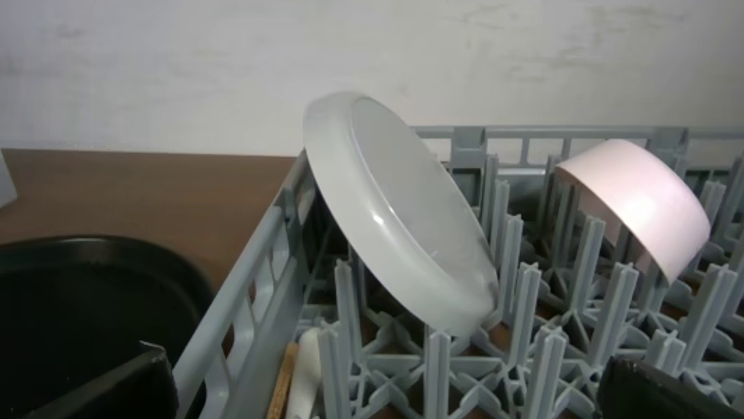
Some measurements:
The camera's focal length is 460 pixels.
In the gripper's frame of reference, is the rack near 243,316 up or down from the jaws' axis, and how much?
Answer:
Down by 84 mm.
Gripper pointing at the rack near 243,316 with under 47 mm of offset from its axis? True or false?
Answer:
false
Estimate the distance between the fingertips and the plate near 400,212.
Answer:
151 mm.
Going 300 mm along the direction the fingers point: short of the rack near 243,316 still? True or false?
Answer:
false
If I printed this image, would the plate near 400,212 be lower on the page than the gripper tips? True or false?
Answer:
False.
